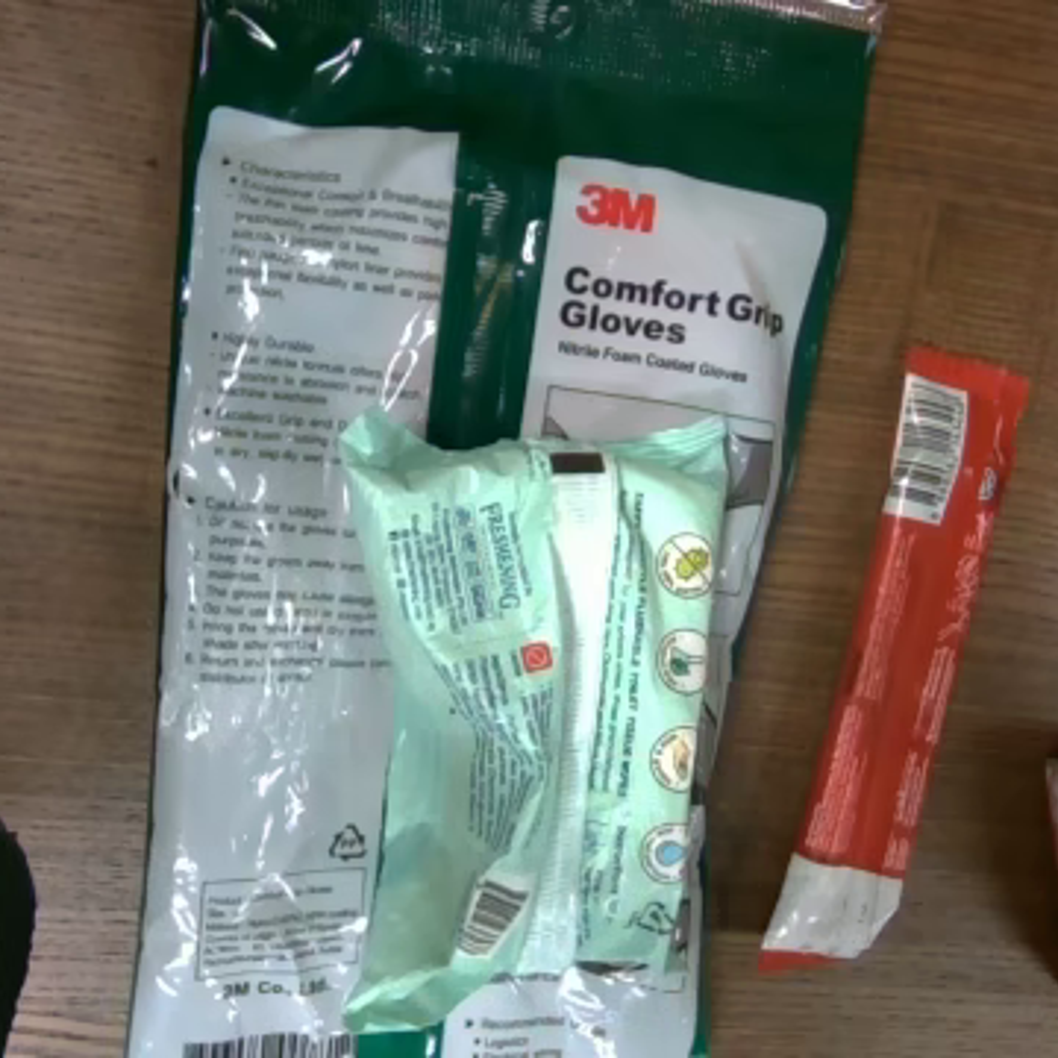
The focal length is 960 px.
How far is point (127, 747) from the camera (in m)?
0.215
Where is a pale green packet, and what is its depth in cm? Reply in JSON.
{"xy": [533, 539], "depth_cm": 18.0}
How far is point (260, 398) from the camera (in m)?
0.190
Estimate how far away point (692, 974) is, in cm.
22.1
